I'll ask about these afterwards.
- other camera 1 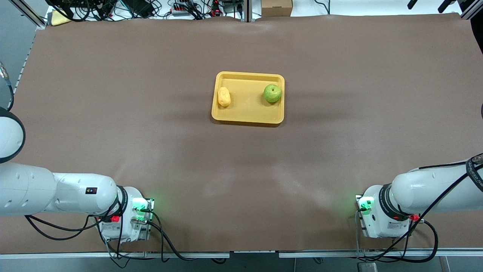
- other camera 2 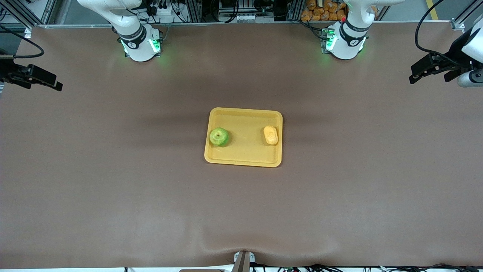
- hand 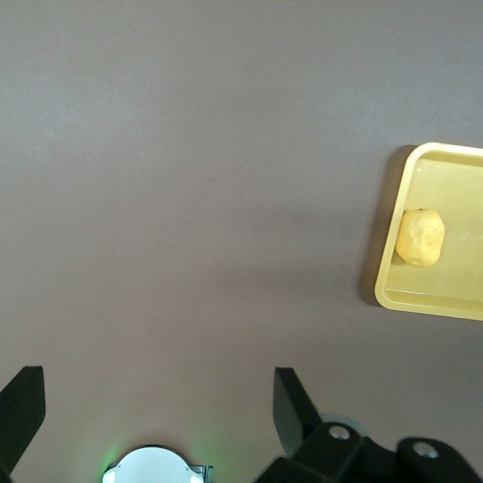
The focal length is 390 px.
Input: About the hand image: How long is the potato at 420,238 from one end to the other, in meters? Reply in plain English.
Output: around 0.088 m
